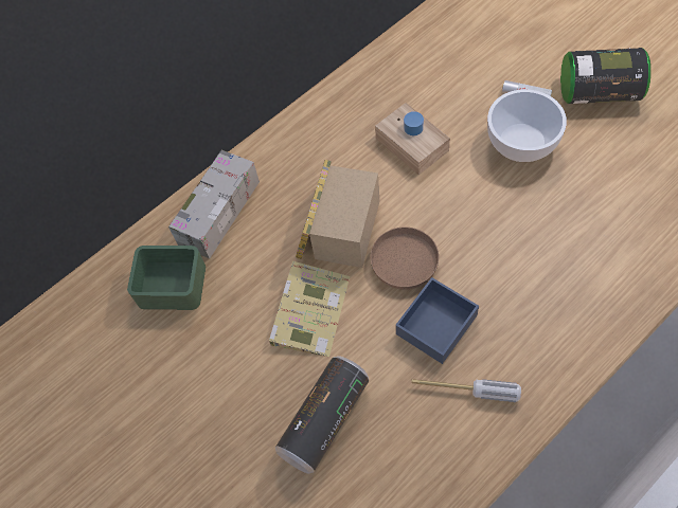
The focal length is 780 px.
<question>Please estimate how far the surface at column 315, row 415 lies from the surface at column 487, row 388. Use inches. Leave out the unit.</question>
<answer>8.2</answer>
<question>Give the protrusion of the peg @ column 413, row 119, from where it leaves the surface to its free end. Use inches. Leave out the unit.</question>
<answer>0.8</answer>
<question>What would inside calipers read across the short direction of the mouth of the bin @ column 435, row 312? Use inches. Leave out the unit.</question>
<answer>2.5</answer>
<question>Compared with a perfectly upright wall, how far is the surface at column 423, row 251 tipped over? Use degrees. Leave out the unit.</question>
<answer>90</answer>
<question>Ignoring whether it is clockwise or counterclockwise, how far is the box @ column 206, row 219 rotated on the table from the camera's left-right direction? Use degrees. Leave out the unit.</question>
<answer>63</answer>
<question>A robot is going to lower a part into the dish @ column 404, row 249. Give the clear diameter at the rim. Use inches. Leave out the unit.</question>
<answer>3.5</answer>
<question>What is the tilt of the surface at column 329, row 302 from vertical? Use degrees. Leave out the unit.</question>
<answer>78</answer>
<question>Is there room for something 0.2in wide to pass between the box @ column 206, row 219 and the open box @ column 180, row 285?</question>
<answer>Yes</answer>
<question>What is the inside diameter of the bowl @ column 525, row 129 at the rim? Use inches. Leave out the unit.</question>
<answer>3.8</answer>
